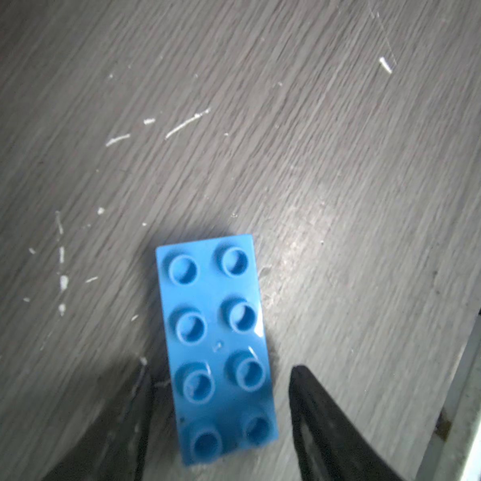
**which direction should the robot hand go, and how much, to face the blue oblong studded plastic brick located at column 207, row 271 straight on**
Roughly 0.003 metres to the left and 0.040 metres up.

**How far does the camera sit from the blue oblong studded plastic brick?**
Around 0.084 metres.

